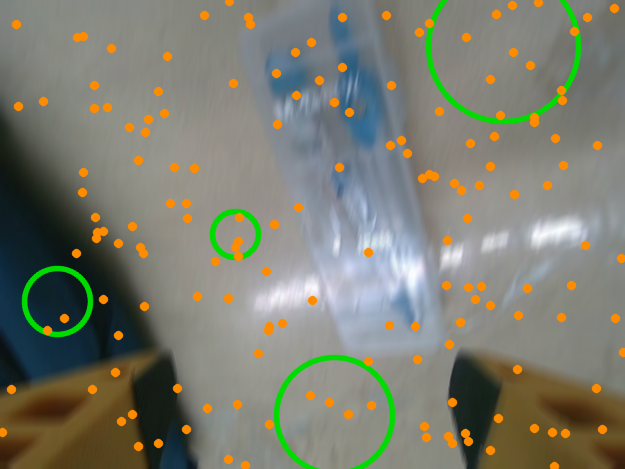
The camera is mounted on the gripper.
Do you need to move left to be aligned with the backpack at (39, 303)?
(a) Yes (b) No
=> a
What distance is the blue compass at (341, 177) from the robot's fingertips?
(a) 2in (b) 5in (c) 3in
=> c
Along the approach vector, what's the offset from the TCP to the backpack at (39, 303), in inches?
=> 2in
